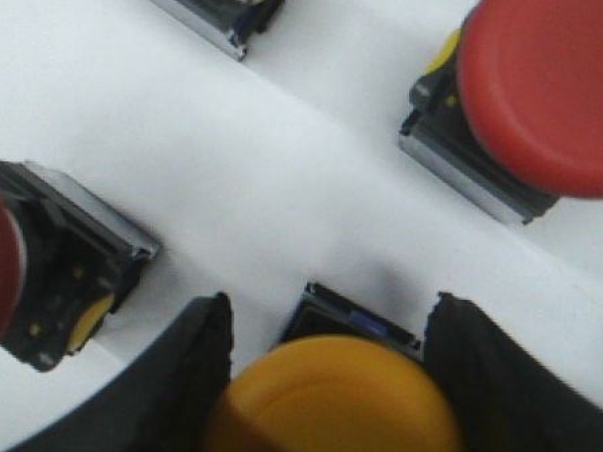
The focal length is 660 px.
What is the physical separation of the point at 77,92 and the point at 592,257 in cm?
13.9

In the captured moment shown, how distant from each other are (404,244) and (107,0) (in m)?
0.100

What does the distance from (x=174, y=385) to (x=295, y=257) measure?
0.259 ft

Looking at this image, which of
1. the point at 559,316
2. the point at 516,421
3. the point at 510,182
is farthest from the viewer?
the point at 559,316

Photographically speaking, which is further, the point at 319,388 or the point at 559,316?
the point at 559,316

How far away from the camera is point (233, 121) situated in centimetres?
17.1

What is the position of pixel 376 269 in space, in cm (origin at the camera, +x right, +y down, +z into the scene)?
(1.9, 1.1, 16.8)

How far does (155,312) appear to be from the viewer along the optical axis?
0.560 feet

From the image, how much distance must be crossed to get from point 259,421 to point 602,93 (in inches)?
2.64

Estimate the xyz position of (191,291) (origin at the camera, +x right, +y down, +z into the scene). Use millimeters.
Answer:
(-28, 16, 170)

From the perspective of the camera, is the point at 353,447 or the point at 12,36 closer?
the point at 353,447

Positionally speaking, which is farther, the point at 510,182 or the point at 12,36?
the point at 12,36

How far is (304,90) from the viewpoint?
0.170 m

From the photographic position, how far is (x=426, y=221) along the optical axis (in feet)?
0.550

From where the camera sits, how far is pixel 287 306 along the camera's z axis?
6.65 inches

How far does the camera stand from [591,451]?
74mm

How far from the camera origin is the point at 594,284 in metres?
0.165

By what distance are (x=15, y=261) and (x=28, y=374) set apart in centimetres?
8.4

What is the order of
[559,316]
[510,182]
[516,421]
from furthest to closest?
[559,316] > [510,182] > [516,421]

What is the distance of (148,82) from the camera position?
0.565 feet

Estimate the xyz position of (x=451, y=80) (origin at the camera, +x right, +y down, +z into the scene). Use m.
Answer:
(0.030, -0.029, 0.128)

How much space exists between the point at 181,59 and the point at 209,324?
0.269 feet

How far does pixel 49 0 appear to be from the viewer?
0.570 feet
